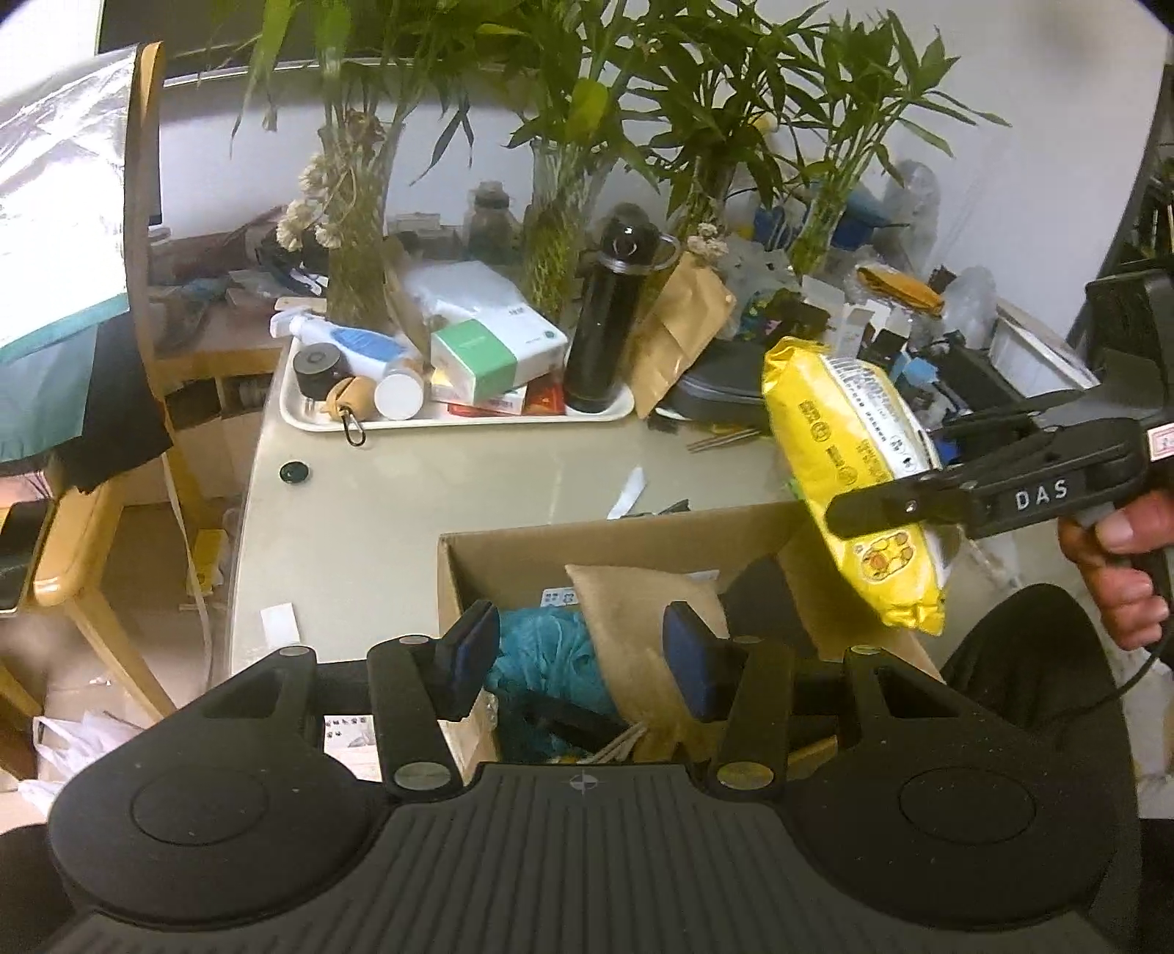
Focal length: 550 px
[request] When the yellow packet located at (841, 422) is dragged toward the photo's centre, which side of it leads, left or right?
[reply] left
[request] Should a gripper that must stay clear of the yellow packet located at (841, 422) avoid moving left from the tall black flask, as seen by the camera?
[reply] no
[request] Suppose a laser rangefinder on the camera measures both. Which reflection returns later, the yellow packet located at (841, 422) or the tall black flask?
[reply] the tall black flask
